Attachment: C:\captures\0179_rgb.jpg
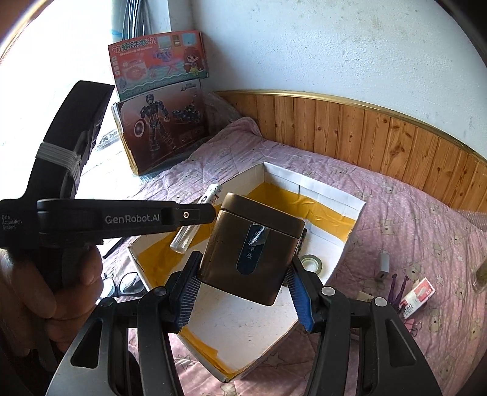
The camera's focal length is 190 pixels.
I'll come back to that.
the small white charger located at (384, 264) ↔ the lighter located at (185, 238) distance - 33 centimeters
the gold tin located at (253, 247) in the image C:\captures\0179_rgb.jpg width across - 4 centimeters
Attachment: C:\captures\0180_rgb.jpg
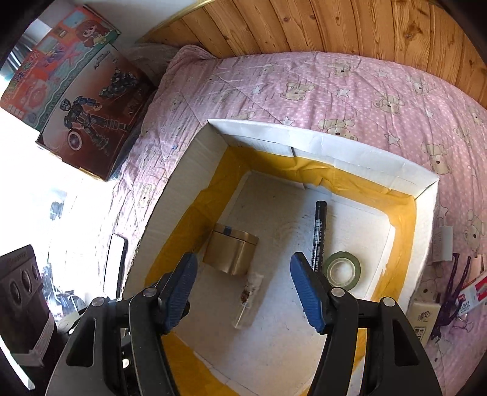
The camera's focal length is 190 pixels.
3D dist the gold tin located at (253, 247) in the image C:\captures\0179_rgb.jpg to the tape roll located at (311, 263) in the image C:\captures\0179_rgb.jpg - 26 centimeters
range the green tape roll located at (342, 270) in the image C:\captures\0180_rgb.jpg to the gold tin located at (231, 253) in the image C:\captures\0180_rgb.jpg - 13 centimeters
